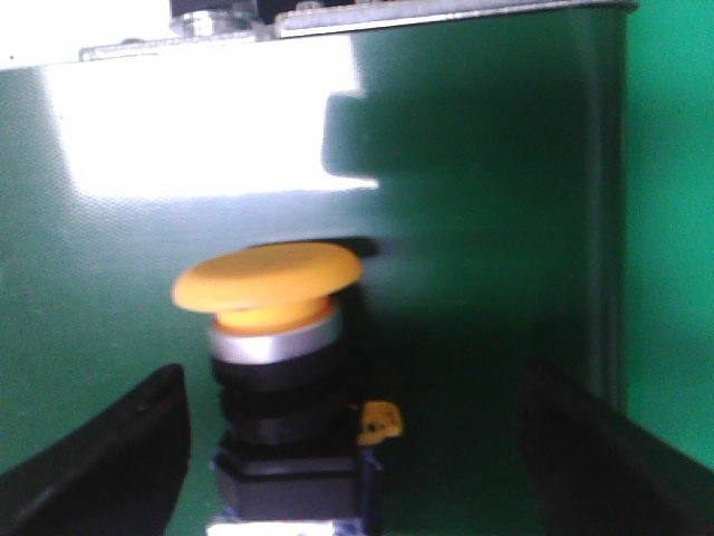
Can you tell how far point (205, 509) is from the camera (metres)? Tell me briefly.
From where the picture was taken, point (205, 509) is about 0.153 metres away.

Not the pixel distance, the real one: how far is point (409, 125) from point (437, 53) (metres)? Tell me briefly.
In the real scene, point (409, 125) and point (437, 53) are separated by 0.017 metres, point to point.

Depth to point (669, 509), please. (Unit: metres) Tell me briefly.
Point (669, 509) appears at a camera distance of 0.066 metres.

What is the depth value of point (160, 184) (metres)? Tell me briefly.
Point (160, 184) sits 0.139 metres from the camera.

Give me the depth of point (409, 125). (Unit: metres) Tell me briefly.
In this image, the depth of point (409, 125) is roughly 0.131 metres.

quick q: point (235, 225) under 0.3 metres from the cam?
yes

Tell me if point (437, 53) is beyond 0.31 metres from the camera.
no

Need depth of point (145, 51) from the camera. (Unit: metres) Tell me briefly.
Seen from the camera, point (145, 51) lies at a depth of 0.134 metres.

